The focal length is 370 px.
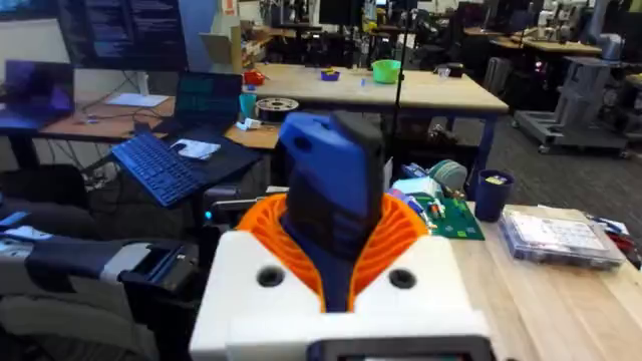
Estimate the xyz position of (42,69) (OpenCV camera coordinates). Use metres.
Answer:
(-1.183, -0.443, 1.533)

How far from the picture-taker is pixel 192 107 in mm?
1516

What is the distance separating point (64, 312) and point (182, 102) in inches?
49.13

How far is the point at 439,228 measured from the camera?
30.01 inches

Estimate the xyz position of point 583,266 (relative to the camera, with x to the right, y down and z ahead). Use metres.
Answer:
(0.481, 0.170, 0.683)

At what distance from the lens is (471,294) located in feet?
2.00

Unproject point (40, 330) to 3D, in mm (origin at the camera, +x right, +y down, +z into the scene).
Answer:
(-327, 178, 421)

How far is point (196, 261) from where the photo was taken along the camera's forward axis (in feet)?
1.23

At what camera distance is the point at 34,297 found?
396mm

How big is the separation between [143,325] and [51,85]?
1607mm

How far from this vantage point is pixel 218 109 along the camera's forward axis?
1507mm

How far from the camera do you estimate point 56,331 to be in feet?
1.37

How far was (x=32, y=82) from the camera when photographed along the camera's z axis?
60.34 inches

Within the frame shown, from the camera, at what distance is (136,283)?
0.35m
